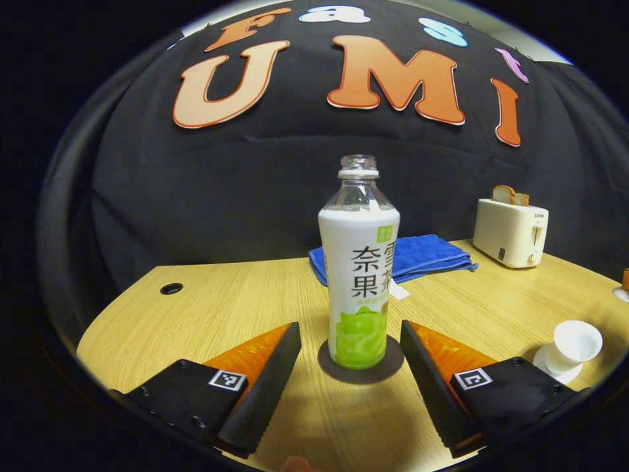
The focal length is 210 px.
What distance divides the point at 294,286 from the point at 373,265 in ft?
0.89

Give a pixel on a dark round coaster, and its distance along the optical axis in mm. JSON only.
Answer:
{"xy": [329, 364], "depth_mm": 178}

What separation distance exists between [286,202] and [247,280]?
201 millimetres

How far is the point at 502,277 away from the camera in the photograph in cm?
27.2

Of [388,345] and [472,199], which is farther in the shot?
[472,199]

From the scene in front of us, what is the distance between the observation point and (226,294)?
1.165ft

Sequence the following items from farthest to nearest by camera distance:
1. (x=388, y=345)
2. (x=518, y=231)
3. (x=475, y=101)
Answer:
(x=475, y=101) → (x=518, y=231) → (x=388, y=345)

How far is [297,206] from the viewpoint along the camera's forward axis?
1.474 ft

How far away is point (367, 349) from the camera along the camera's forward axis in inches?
5.86

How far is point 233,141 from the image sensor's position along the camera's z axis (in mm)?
385

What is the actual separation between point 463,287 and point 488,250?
202 mm

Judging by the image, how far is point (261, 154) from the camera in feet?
1.31

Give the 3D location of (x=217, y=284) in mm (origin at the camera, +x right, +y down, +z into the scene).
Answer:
(-205, 111, 391)

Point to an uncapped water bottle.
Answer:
(358,275)

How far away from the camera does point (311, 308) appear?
299 millimetres

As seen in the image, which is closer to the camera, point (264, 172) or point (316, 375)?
point (316, 375)

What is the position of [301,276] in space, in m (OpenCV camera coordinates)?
(-0.028, 0.091, 0.412)

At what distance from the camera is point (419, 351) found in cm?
9.2

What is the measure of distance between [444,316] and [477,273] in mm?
182
